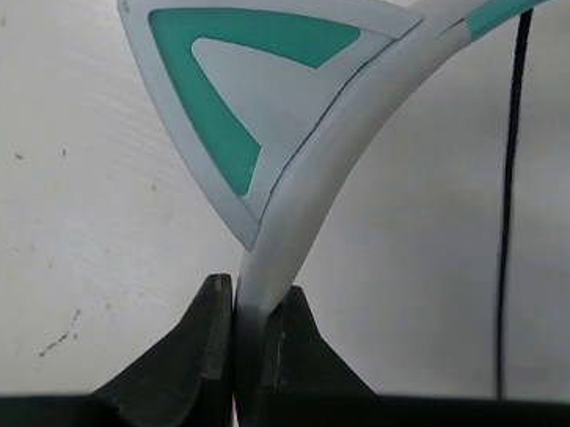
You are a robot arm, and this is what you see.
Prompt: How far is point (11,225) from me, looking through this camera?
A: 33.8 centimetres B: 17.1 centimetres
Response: A

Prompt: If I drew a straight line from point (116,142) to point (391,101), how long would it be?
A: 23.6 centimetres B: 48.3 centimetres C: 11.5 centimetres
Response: A

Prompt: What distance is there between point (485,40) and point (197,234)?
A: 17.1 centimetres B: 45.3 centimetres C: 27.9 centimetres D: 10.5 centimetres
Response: A

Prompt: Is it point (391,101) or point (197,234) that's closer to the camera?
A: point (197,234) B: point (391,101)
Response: B

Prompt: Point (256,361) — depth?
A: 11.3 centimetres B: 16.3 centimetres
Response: A

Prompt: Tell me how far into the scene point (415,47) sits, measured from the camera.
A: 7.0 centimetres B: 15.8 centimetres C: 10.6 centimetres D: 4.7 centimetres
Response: C

